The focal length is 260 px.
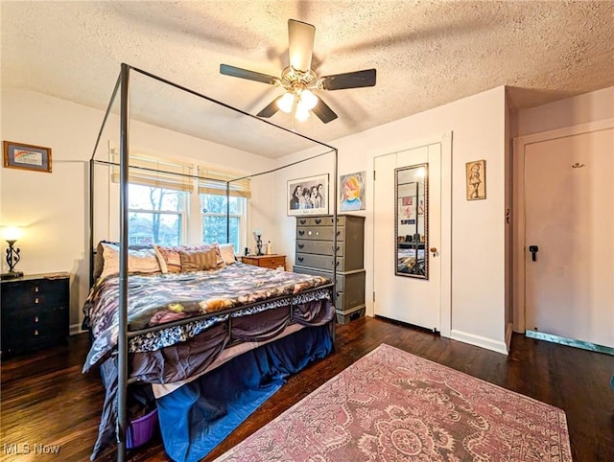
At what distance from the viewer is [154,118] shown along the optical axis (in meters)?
3.41

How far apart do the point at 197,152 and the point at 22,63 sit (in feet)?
6.52

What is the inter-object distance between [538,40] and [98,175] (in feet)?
15.2

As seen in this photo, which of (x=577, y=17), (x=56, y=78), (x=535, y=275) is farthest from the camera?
(x=535, y=275)

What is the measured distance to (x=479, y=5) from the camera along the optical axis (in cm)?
168

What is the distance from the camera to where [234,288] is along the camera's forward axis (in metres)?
2.16

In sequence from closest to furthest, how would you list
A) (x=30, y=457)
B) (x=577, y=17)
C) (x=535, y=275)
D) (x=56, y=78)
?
(x=30, y=457), (x=577, y=17), (x=56, y=78), (x=535, y=275)

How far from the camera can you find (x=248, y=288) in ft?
7.02

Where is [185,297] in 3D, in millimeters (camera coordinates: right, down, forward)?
(-844, 464, 1778)

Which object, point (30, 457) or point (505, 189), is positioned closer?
point (30, 457)

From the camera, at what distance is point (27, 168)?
276 centimetres

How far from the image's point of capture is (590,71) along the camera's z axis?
2342 millimetres

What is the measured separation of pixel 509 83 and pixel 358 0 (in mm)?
1952

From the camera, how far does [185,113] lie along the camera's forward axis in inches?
128

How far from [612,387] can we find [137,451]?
324 cm

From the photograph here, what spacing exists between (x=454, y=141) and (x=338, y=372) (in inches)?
110

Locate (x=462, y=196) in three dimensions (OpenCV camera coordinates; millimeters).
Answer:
(1775, -388, 2912)

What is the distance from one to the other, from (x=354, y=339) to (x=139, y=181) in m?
3.44

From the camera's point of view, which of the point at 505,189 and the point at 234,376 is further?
the point at 505,189

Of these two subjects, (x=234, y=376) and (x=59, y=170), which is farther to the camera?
(x=59, y=170)

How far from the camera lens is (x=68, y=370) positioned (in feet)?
7.23

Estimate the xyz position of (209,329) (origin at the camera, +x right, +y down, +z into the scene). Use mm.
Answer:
(-635, 642, 1669)

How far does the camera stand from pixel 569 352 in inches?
103
